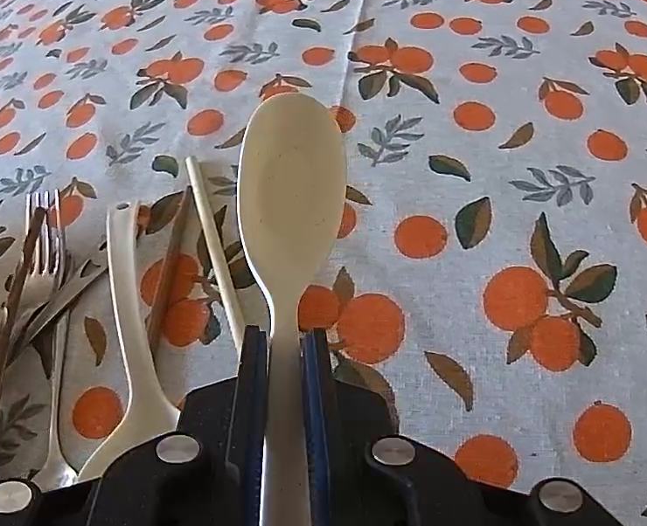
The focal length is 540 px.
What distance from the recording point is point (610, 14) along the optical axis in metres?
0.290

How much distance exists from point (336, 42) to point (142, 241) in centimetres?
16.9

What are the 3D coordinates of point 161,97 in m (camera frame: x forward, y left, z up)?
(0.298, 0.096, 0.097)

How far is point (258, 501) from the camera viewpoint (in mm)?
76

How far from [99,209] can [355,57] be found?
0.164 metres

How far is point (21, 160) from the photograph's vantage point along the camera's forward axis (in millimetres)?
287

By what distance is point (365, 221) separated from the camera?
0.727 feet

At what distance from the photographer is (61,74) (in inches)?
13.38

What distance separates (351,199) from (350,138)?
0.129ft

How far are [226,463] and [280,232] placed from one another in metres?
0.077

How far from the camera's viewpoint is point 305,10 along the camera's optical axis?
333mm

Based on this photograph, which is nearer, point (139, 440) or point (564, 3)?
point (139, 440)

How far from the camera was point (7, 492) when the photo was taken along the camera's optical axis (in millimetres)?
64

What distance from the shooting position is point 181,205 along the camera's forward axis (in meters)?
0.241

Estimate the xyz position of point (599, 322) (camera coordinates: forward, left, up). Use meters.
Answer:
(0.178, -0.101, -0.024)

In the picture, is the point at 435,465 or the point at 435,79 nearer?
the point at 435,465
